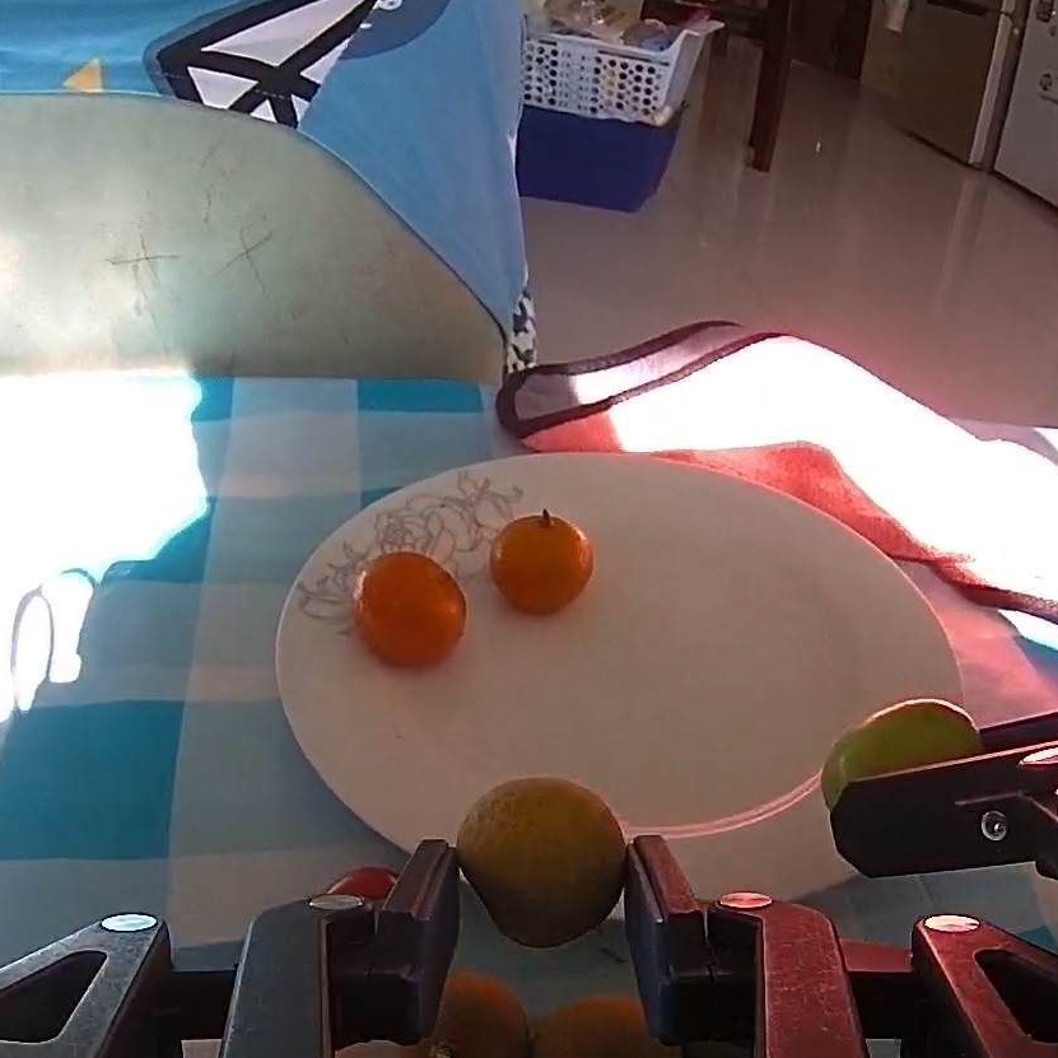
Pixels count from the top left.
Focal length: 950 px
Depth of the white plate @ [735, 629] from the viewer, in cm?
It's about 30 centimeters away.
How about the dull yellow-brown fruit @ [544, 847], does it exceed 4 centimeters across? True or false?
False.
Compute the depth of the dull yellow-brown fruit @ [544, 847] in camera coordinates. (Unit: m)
I'd say 0.14 meters.
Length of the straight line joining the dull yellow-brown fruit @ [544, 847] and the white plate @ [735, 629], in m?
They're about 0.17 meters apart.
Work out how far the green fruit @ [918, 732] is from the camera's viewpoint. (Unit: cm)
The camera is 17 centimeters from the green fruit @ [918, 732].
